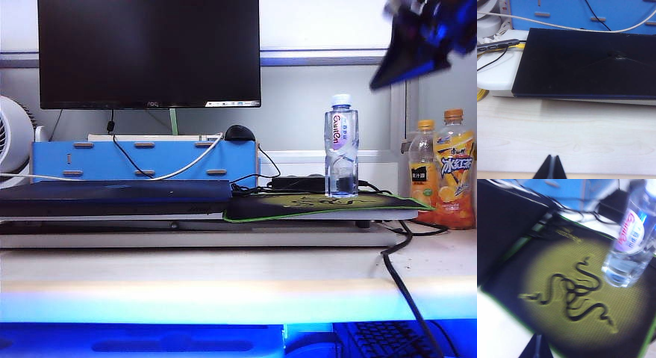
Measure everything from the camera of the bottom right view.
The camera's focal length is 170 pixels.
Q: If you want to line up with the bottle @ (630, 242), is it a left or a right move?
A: right
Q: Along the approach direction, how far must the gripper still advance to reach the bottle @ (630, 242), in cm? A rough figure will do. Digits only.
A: 13
